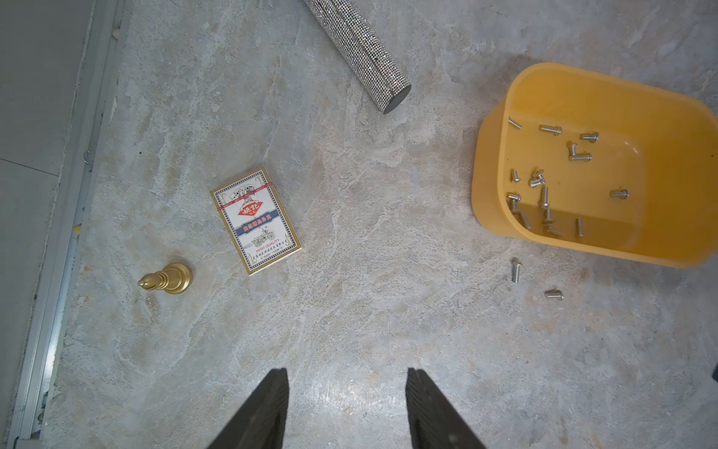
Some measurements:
From the fingertips, how far forward (along the gripper axis) is the yellow box located at (619, 108)?
around 0.234 m
From the tips of the fingers, how far forward along the approach axis is the screw located at (554, 130)?
around 0.251 m
Distance and direction, both horizontal and vertical, from the gripper's aim to the screw located at (554, 130)?
right by 0.239 m, then up by 0.055 m
Horizontal and vertical move so the jaws point at the yellow box located at (619, 108)?
right by 0.287 m, then up by 0.078 m
